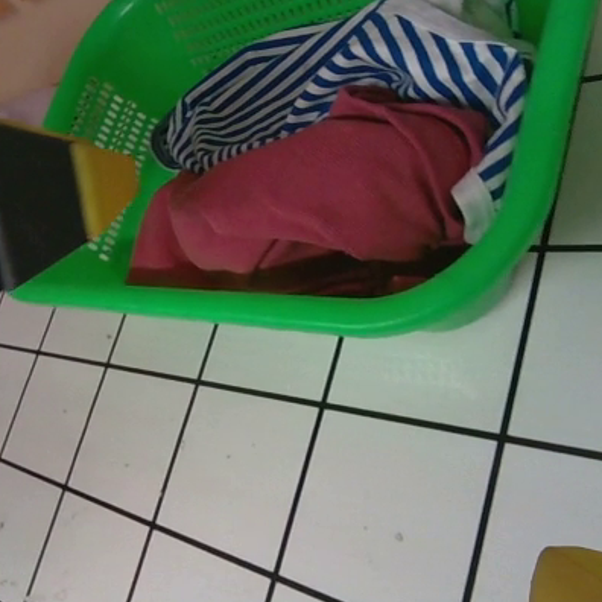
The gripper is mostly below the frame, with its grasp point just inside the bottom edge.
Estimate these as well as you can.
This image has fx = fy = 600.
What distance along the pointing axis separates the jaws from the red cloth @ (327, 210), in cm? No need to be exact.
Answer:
20 centimetres
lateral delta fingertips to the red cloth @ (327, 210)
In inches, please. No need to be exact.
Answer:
2 inches right
